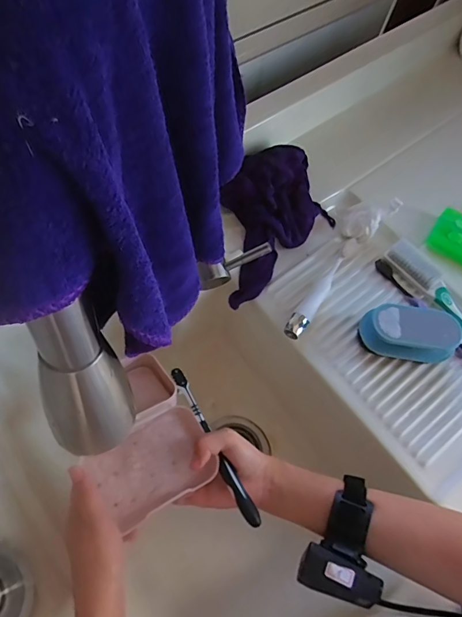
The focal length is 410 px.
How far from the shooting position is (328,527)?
393mm

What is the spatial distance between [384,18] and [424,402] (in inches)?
26.59

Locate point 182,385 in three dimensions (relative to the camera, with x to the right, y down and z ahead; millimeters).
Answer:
(-55, 87, 467)

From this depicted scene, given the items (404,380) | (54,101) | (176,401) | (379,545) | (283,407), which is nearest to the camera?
(54,101)

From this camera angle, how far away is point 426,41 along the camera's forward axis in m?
0.75

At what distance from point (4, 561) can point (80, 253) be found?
1.209 feet

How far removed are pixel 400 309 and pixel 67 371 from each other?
1.314ft

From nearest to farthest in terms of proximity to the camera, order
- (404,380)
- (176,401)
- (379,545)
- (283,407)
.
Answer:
1. (379,545)
2. (176,401)
3. (404,380)
4. (283,407)

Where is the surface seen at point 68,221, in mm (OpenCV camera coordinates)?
(-50, -27, 128)

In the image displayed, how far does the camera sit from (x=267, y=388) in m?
0.66

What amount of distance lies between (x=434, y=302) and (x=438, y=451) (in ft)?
0.61

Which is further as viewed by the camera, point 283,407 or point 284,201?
point 283,407

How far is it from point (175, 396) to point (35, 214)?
0.36m

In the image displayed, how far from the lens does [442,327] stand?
18.58 inches

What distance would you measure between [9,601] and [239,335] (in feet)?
1.41

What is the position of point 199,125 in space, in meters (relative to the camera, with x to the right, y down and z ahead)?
(-0.015, -0.088, 0.200)

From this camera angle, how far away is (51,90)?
0.356ft

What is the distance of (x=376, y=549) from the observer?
379 millimetres

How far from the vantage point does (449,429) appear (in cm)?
48.5

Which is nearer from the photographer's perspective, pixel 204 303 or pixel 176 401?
pixel 176 401

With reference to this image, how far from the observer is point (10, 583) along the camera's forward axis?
36.1cm

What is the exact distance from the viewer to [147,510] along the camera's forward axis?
0.40 m

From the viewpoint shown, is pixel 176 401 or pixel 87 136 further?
pixel 176 401
